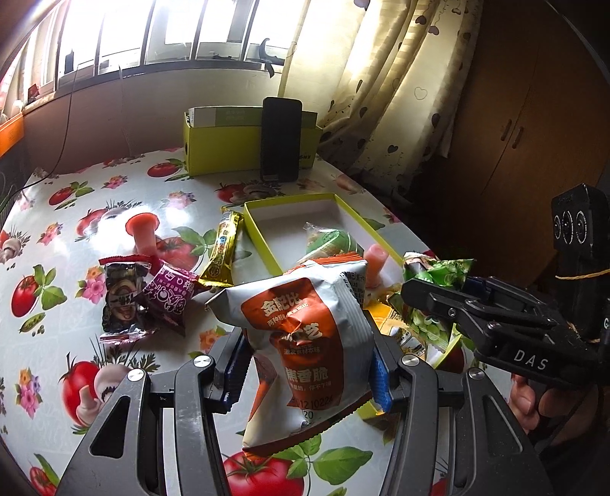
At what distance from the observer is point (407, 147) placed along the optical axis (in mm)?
787

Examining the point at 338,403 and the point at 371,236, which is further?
the point at 371,236

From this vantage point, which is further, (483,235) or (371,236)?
(483,235)

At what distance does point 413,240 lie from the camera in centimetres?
38.0

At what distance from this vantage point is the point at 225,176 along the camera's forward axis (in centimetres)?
40.1

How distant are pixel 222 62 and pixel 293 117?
0.33 m

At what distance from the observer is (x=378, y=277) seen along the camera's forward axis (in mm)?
278

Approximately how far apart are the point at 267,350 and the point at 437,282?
123mm

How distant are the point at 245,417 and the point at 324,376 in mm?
129

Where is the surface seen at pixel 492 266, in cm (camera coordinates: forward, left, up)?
(72.2, -76.6, -4.3)

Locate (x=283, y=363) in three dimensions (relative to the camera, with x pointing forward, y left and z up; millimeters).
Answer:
(77, 7, -38)

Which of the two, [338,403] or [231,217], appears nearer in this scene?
[338,403]

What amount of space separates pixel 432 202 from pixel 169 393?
1.08 m

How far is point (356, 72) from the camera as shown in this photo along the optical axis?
0.56 metres

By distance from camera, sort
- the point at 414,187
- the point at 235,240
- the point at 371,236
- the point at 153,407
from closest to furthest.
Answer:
the point at 153,407
the point at 235,240
the point at 371,236
the point at 414,187

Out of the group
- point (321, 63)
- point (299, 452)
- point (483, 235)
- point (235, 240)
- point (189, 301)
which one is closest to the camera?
point (299, 452)

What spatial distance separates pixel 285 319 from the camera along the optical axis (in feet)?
0.26

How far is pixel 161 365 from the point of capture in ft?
0.53

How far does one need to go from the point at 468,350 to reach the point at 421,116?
2.701 feet

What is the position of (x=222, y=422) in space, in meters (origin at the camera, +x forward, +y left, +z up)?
(0.143, 0.064, -0.132)

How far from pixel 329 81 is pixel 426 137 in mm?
502

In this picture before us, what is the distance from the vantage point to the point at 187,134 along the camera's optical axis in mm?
344

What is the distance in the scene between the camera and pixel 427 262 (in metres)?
0.16
